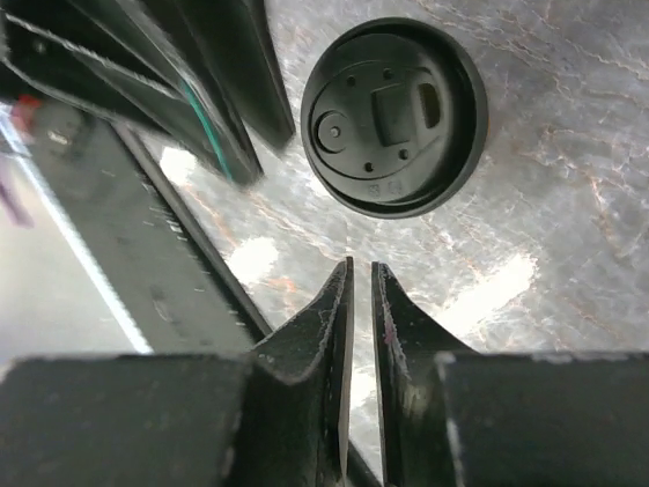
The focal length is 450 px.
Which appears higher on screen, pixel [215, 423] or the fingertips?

The fingertips

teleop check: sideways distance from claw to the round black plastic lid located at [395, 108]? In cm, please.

Right 1.4 cm

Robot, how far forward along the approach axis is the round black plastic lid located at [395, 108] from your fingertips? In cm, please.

7.4 cm

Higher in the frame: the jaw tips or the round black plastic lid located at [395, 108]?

The round black plastic lid located at [395, 108]

